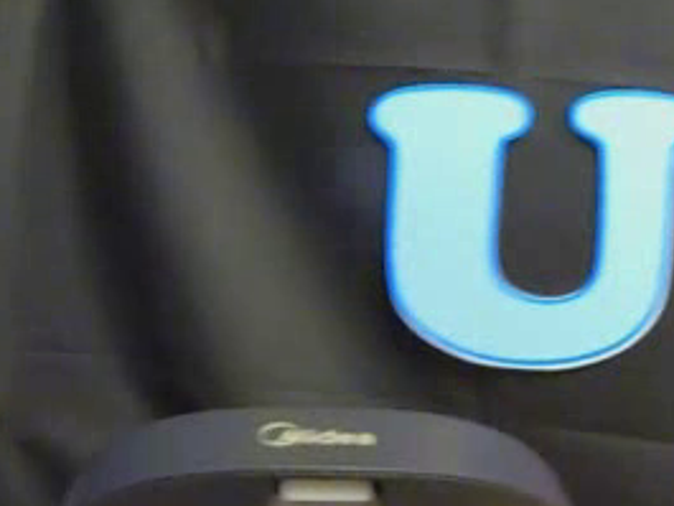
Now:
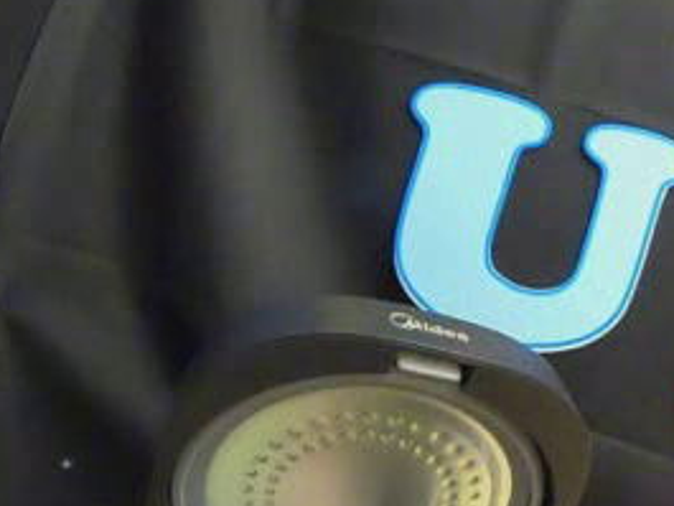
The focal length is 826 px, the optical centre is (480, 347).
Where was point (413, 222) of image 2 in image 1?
[405, 250]
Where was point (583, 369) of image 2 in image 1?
[631, 378]
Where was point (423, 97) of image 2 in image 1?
[383, 109]
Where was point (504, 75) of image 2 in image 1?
[466, 64]
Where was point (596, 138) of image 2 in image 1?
[585, 112]
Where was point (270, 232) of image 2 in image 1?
[257, 290]
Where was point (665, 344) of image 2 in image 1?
out of view
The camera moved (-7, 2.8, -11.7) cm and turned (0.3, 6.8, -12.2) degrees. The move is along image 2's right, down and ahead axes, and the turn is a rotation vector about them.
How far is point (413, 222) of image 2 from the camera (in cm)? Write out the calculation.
Match in image 1: (405, 250)
Lens distortion: too large to triangulate
Estimated depth ≈ 92.7 cm
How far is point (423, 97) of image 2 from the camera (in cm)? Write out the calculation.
Match in image 1: (383, 109)
Lens distortion: too large to triangulate
Estimated depth ≈ 91.5 cm
